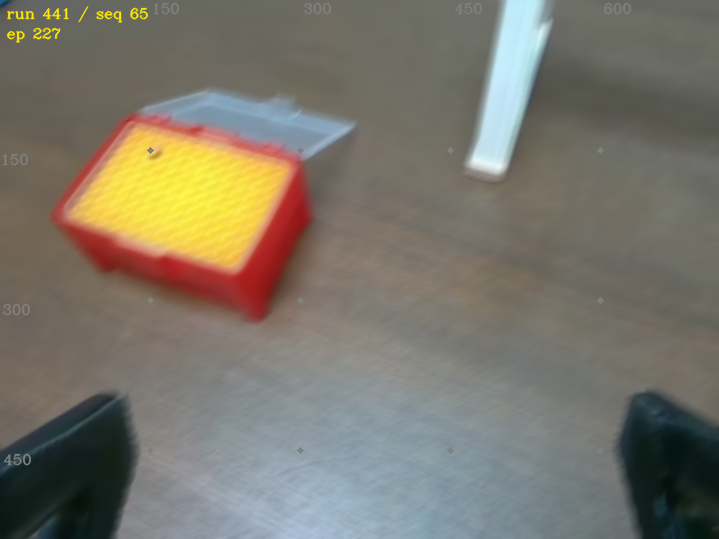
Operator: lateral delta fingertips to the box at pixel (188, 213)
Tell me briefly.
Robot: 4.3 in left, roughly.
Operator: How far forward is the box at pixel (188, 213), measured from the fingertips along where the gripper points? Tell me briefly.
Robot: Estimated 8.5 in.
